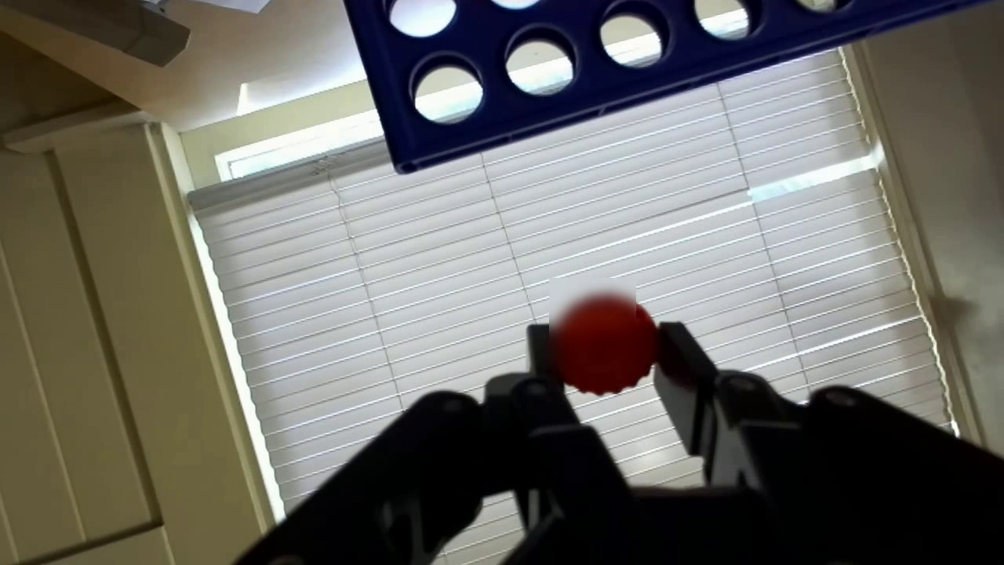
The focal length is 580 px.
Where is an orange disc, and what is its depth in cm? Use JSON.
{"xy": [605, 338], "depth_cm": 15.1}
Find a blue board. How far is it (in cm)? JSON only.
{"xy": [793, 32], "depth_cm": 20.3}
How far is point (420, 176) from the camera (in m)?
0.74
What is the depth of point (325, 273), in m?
0.73
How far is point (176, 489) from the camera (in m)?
0.70
